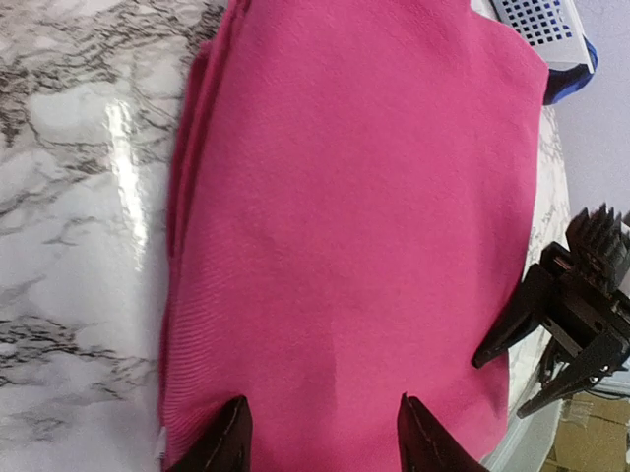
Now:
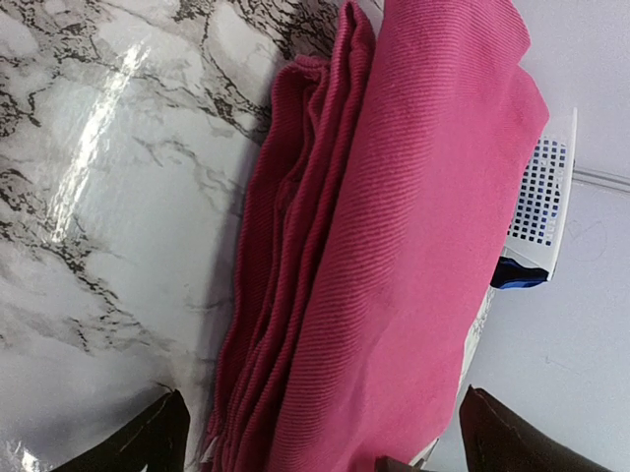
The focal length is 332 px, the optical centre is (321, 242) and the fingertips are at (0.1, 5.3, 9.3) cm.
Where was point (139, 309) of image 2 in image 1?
[136, 349]
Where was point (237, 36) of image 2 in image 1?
[61, 108]
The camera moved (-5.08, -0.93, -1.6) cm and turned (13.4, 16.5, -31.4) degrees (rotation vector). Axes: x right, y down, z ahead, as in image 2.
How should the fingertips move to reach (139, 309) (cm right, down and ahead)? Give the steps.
Same point in image 1: (136, 349)
Lens distortion: too large to triangulate
Estimated depth ≈ 8.5 cm
Right of the camera ≈ -5.3 cm
Down from the camera ≈ 1.9 cm
Offset = (right, down, depth) - fingertips = (-5.3, 1.9, 8.5) - (0.1, 5.3, 9.3) = (-5.4, -3.4, -0.8) cm
Would closing now pinch that exact spot? no
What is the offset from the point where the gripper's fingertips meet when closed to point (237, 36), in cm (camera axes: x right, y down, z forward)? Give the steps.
Same point in image 1: (61, 108)
Lens distortion: too large to triangulate
Estimated depth ≈ 8.7 cm
Right of the camera ≈ -2.6 cm
Down from the camera ≈ -6.4 cm
Offset = (right, down, depth) - fingertips = (-2.6, -6.4, 8.7) - (0.1, 5.3, 9.3) = (-2.7, -11.7, -0.6) cm
Would closing now pinch that exact spot? no
